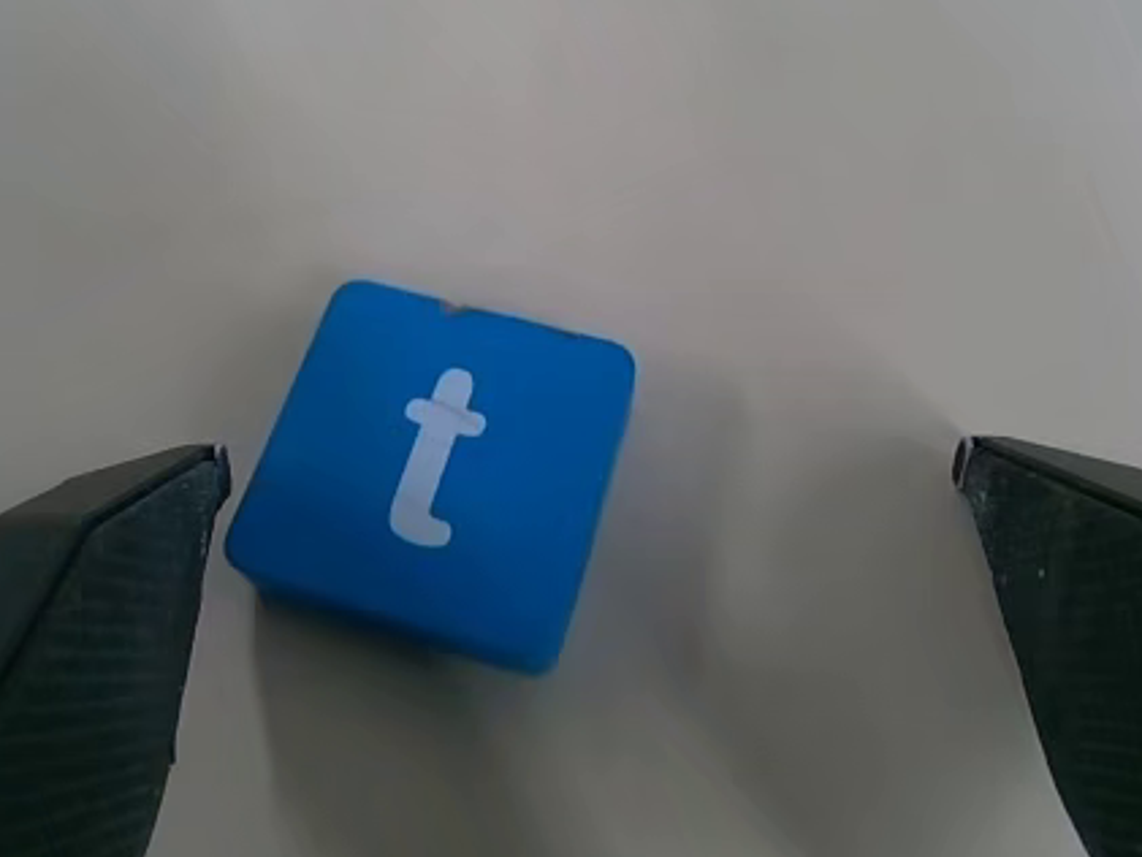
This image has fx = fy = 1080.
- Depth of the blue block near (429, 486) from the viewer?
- That's 101 mm.
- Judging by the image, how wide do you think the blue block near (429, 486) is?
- 33 mm wide.
